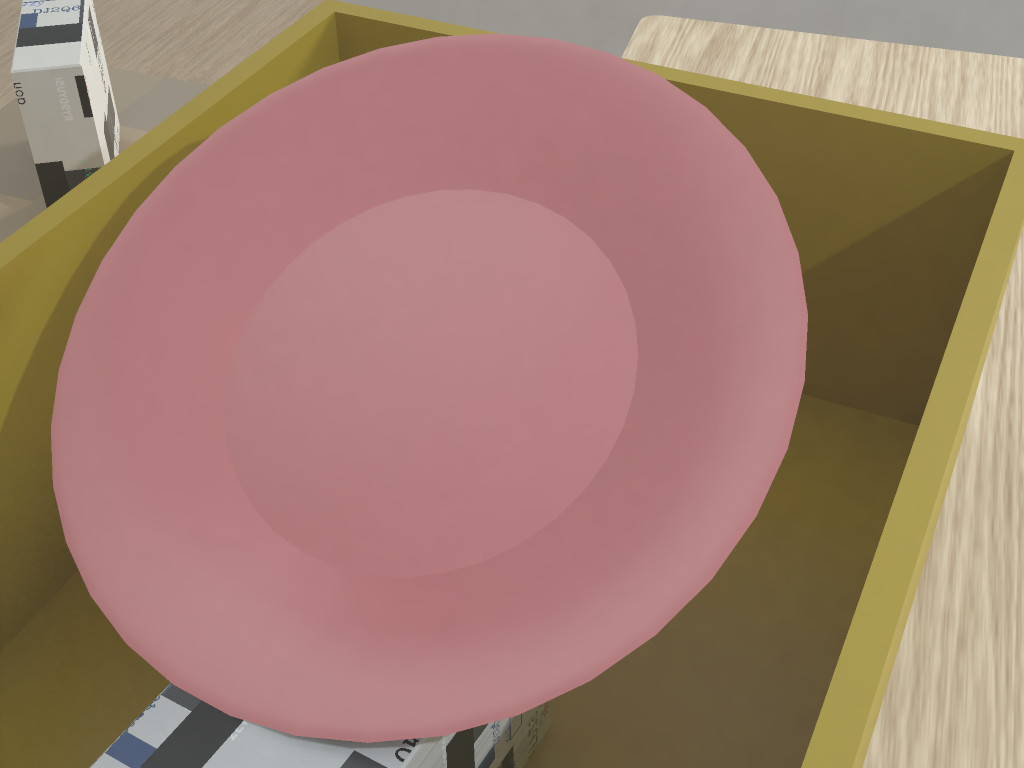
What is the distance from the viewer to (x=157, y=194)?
1.279ft

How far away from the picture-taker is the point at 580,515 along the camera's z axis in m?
0.327

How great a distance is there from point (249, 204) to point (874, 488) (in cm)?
23.4

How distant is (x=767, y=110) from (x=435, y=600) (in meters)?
0.211

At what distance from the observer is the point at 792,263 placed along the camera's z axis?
0.328 meters

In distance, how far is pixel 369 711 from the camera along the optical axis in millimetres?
306

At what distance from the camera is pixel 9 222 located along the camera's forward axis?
23.85 inches

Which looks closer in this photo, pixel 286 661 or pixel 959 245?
pixel 286 661

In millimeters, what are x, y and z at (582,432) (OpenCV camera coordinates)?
(18, 12, 339)

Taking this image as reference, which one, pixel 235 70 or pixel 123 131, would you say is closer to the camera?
pixel 235 70

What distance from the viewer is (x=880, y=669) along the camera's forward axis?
0.263 m

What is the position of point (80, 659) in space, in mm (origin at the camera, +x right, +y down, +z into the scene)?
(-133, 85, 413)

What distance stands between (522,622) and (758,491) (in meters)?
0.062

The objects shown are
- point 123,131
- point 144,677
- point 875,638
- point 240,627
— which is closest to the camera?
point 875,638

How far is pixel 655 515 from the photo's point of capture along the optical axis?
1.034 ft

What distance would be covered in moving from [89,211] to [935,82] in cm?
47.4

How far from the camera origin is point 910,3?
2.904 feet

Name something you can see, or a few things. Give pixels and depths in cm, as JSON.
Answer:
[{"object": "box", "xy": [64, 93], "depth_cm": 56.4}]
